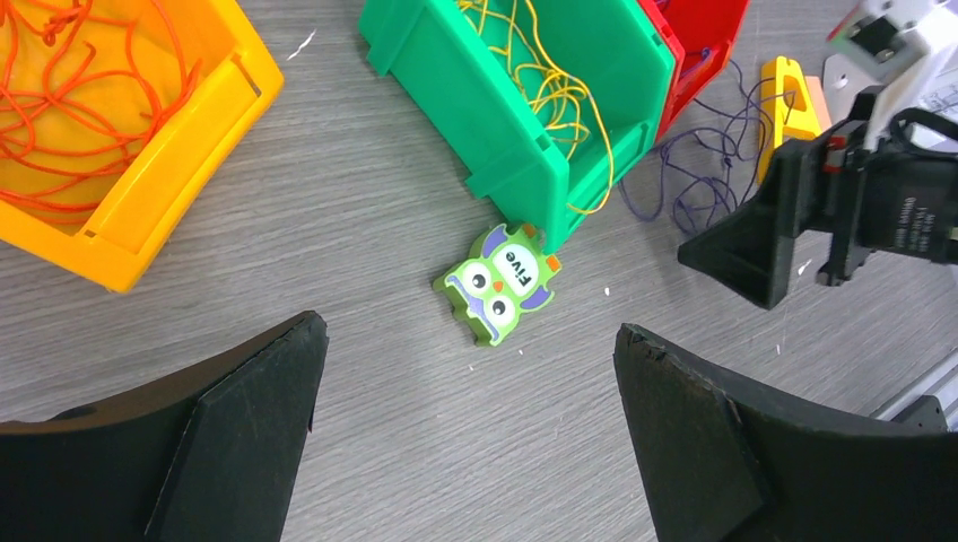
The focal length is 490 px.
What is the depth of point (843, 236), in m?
0.27
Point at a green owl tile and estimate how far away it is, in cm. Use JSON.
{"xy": [494, 288], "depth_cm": 27.6}
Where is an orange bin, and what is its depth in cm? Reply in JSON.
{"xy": [104, 243], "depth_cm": 17.8}
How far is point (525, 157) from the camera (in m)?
0.24
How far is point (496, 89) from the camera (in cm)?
22.4
